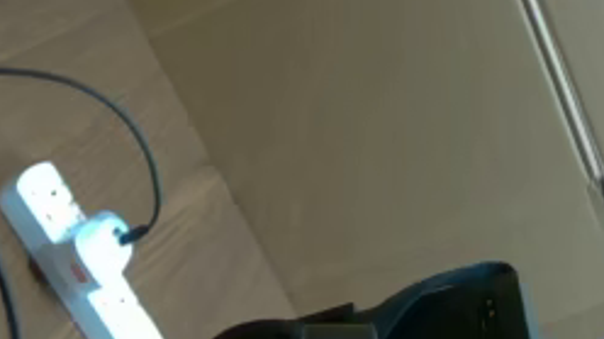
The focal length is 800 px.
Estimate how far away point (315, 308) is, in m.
1.08
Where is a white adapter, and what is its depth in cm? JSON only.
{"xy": [69, 240], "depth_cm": 60.8}
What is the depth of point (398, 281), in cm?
104.8
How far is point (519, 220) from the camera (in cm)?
99.6
